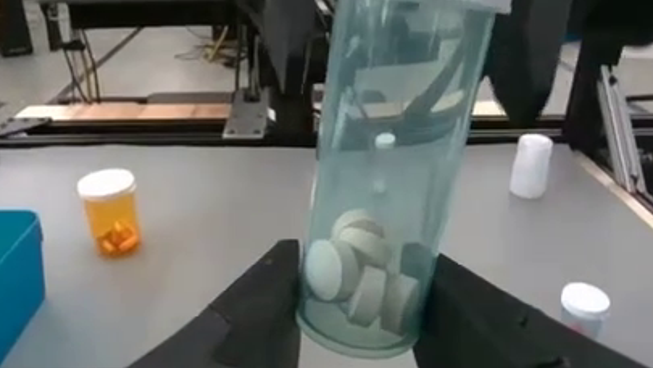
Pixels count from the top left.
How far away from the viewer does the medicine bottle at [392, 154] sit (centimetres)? It's roughly 8 centimetres from the lens.
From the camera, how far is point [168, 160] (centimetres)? It's roughly 60 centimetres from the lens.
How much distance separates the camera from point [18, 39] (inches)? Its depth is about 151 inches.
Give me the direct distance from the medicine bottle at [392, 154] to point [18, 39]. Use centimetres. About 455 centimetres, straight-line.
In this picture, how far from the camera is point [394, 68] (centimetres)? 8 centimetres or so.
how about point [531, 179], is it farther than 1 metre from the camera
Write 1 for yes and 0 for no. 0
